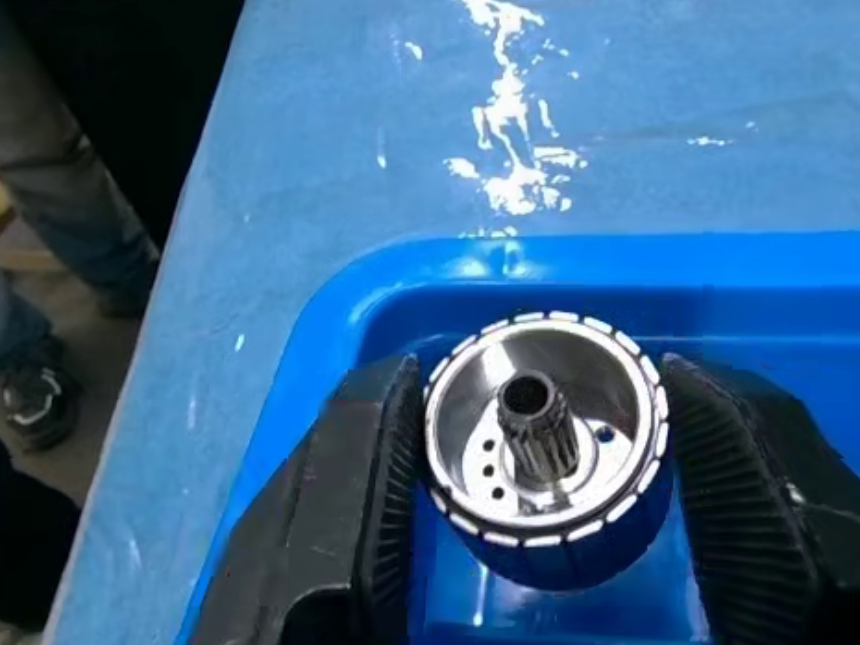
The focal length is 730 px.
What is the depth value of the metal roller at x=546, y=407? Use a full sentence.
Looking through the camera, the metal roller at x=546, y=407 is about 3.5 inches away.
